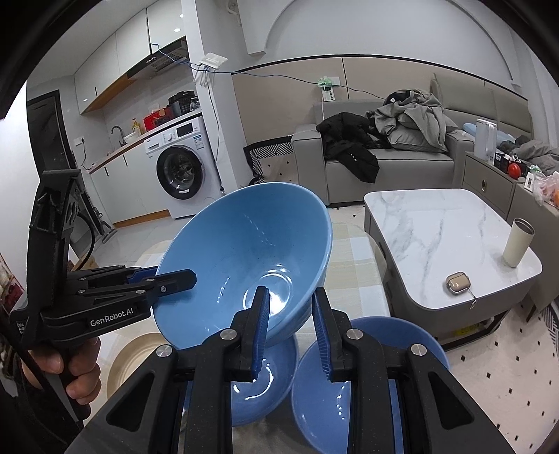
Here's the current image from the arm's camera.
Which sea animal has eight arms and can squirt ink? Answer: An octopus
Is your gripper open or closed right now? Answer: It is closed, holding the rim of a blue bowl.
Can you tell how far the marble coffee table located at column 436, row 224 is from the camera? Roughly is fine. Answer: 2 feet
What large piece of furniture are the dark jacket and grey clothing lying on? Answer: The grey sofa
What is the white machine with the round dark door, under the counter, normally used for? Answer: Washing clothes
Compute the depth of point column 461, row 158 in camera coordinates. Roughly is fine. Answer: 4 feet
